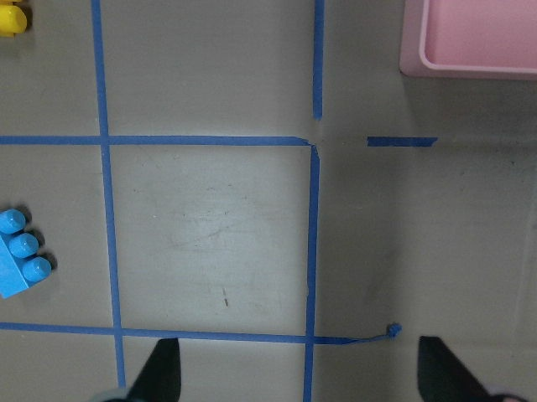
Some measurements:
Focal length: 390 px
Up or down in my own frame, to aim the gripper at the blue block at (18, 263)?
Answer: down
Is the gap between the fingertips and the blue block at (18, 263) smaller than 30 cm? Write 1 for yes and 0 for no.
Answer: 0
